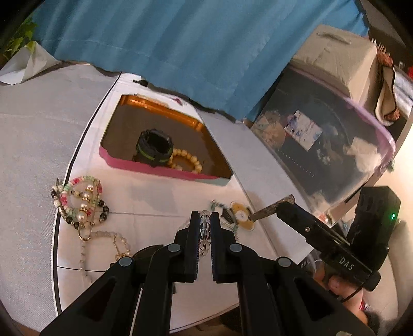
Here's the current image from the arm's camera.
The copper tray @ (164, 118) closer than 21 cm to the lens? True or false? false
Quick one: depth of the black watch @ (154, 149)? roughly 21.1 cm
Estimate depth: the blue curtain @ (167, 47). roughly 40.4 cm
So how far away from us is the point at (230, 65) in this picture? roughly 47.6 cm
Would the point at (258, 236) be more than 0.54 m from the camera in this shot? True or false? false
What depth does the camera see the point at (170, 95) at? roughly 55.7 cm
